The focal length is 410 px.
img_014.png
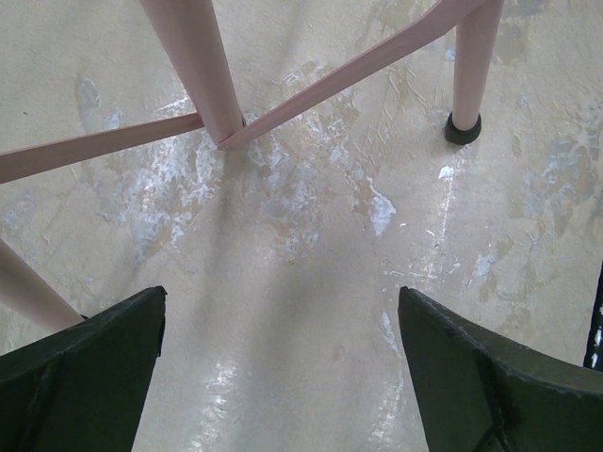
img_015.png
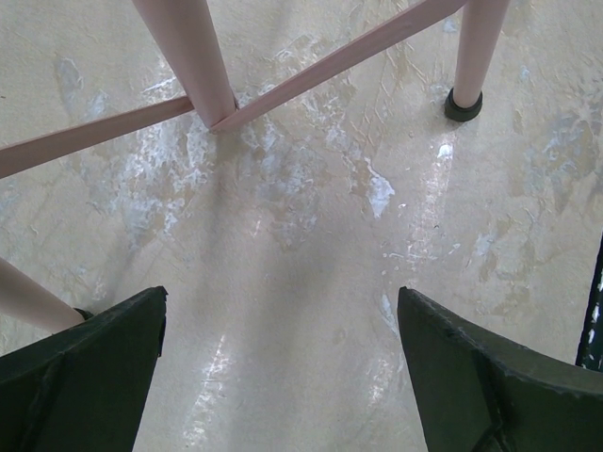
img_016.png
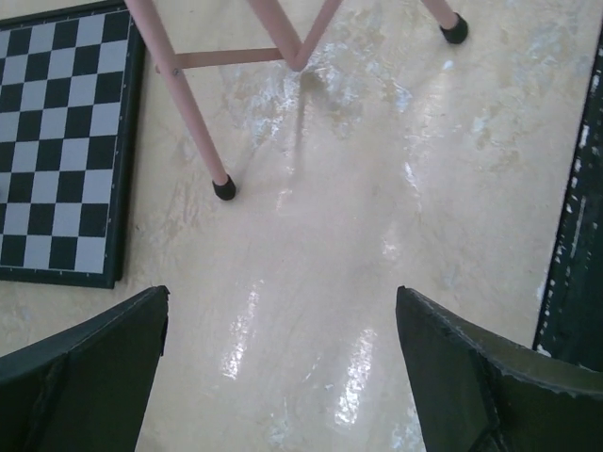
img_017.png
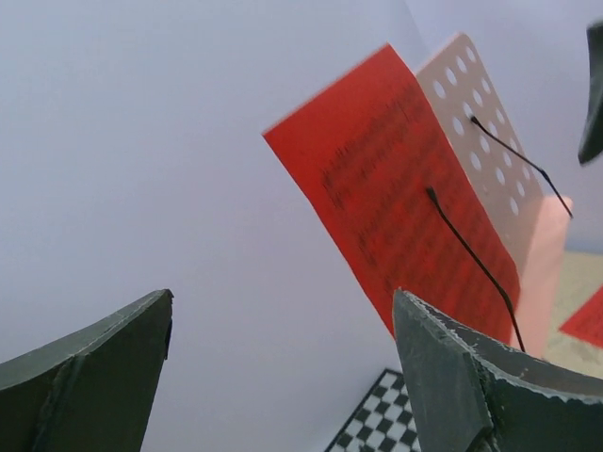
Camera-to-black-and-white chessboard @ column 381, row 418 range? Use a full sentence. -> Relative to the camera, the black-and-white chessboard @ column 381, row 418 sits at a depth of 91.7 centimetres.
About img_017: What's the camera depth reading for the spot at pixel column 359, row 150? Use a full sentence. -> The range from the camera to the spot at pixel column 359, row 150 is 28.5 centimetres.
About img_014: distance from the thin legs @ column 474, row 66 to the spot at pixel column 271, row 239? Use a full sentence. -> The 3D distance between the thin legs @ column 474, row 66 and the spot at pixel column 271, row 239 comes to 13.7 centimetres.
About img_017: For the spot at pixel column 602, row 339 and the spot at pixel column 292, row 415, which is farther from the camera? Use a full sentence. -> For the spot at pixel column 602, row 339 versus the spot at pixel column 292, row 415, the deeper object is the spot at pixel column 292, row 415.
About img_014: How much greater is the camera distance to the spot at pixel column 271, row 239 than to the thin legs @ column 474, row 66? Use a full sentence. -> Relative to the camera, the spot at pixel column 271, row 239 is deeper than the thin legs @ column 474, row 66 by 8.5 centimetres.
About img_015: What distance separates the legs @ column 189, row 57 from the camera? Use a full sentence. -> The photo places the legs @ column 189, row 57 at a depth of 13.4 centimetres.
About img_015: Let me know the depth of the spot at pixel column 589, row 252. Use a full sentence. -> The distance between the lens and the spot at pixel column 589, row 252 is 24.3 centimetres.
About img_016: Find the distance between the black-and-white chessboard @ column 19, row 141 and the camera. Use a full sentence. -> The depth at the black-and-white chessboard @ column 19, row 141 is 46.2 centimetres.
